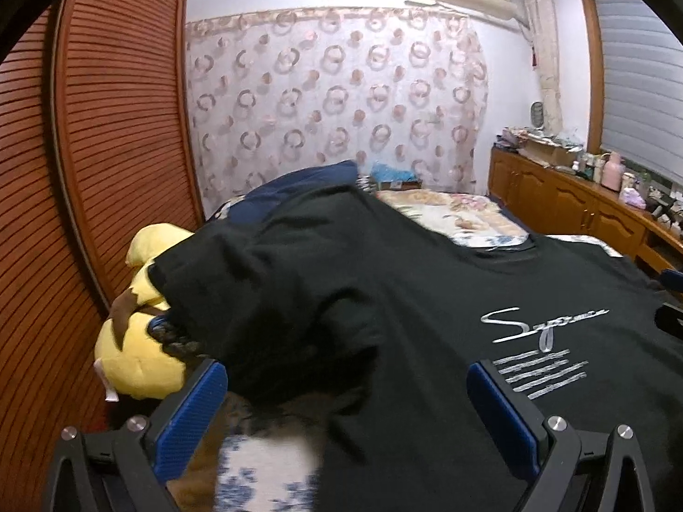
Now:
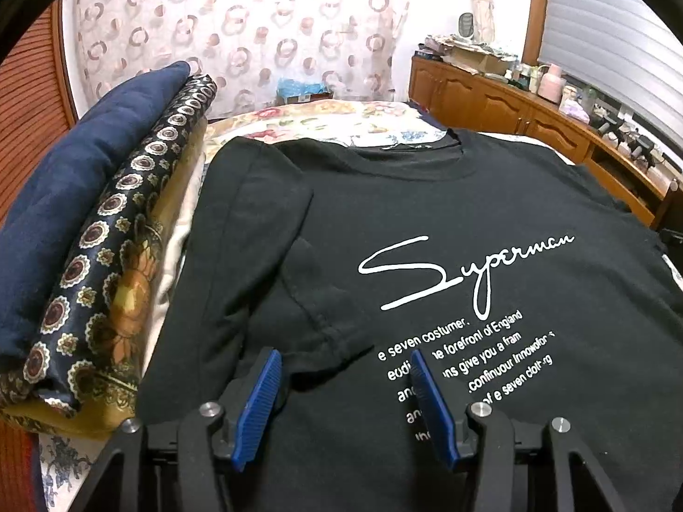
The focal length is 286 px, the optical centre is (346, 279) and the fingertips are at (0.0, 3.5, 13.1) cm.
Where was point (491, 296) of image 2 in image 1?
[550, 341]
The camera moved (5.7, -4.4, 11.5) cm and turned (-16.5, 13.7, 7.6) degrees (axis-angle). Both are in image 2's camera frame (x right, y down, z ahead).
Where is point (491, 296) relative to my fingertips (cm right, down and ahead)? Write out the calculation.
Same point in image 1: (550, 341)
Lens distortion: too large to triangulate
Depth by eye ~ 15.3 cm
Right of the camera ~ 8.5 cm
Down from the camera ~ 1.0 cm
Offset = (right, down, depth) - fingertips = (8.5, 1.0, 15.3) - (0.0, 3.5, 13.1) = (8.5, -2.5, 2.2) cm
Between the fingers? no
